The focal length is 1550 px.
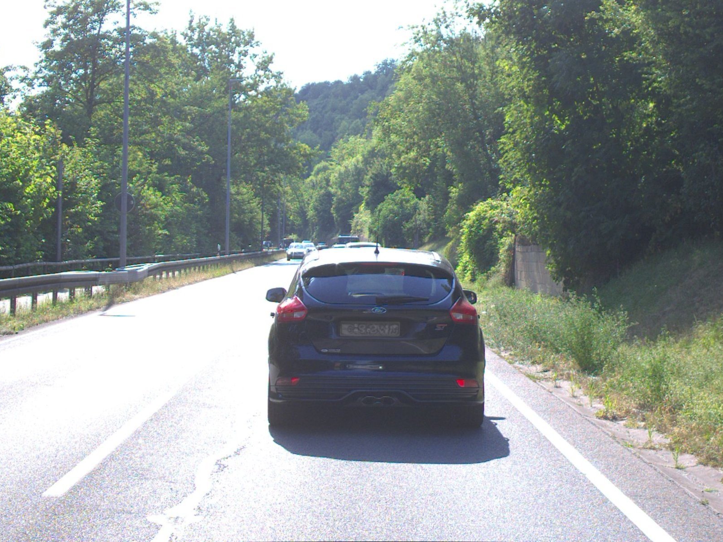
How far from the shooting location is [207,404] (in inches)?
561

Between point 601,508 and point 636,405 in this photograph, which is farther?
point 636,405

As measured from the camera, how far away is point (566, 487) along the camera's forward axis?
9.74 meters

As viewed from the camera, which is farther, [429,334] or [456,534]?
[429,334]

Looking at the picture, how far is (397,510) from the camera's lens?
8832mm

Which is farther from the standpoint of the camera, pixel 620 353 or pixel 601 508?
pixel 620 353

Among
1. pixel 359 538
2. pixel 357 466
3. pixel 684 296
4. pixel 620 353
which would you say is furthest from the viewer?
pixel 684 296

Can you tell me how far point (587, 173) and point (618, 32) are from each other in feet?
8.84

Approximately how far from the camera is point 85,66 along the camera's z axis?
2803 inches

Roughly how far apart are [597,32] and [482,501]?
841 inches

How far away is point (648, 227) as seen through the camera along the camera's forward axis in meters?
28.9

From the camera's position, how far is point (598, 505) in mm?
9172

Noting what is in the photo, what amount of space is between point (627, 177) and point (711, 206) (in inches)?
110

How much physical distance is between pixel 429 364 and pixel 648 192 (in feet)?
57.4

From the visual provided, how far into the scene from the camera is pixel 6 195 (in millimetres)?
38330

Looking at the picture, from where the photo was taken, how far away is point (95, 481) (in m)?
9.80

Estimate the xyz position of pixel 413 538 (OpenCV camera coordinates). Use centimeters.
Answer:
(27, 136, 797)

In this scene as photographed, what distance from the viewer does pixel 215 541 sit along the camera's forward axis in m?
7.98

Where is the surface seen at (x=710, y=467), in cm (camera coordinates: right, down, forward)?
(241, 135, 1070)

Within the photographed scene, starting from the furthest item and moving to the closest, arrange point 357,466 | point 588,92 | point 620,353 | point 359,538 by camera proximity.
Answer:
point 588,92 > point 620,353 > point 357,466 > point 359,538

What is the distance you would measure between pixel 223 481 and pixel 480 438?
2.90 metres

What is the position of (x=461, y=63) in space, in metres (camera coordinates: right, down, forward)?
(4.37, -9.07, 67.89)

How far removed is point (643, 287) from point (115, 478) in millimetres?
18019
